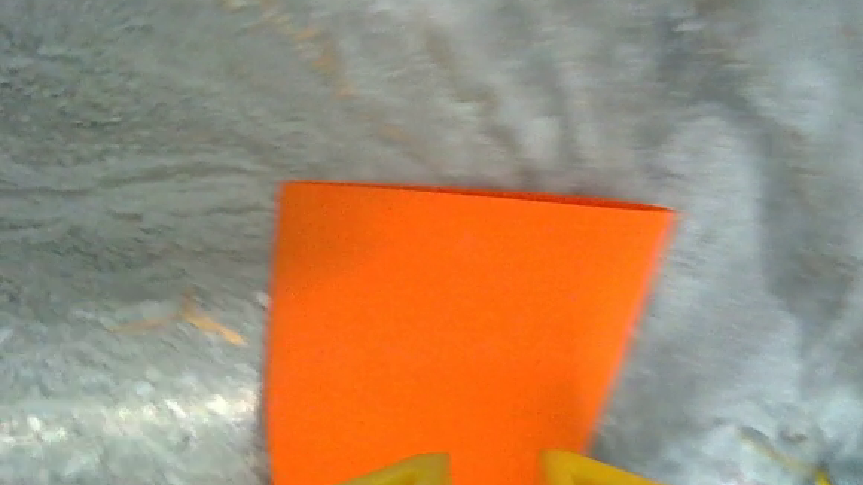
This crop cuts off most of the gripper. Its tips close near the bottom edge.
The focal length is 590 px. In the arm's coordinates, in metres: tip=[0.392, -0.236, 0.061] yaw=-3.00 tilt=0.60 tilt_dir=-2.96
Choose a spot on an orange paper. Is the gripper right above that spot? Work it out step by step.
Orange paper: pixel (454, 322)
Going straight down, the gripper lands at: (375, 356)
Error right in the picture ≈ 0.021 m
Error up in the picture ≈ 0.002 m
Picture right, in the arm's axes = (cos(yaw), sin(yaw)) = (cos(-3.00), sin(-3.00)) = (-0.990, -0.141)
Picture up, in the arm's axes = (-sin(yaw), cos(yaw)) = (0.141, -0.990)
Move = error right × picture right + error up × picture up = 0.021 × (-0.990, -0.141) + 0.002 × (0.141, -0.990) = (-0.021, -0.005) m
New position = tip + move = (0.392, -0.236) + (-0.021, -0.005) = (0.371, -0.241) m
Length of the move = √((-0.021)² + (-0.005)²) = 0.022 m
Lined up (within 0.02 m)? 0.022 ≥ 0.02, so no
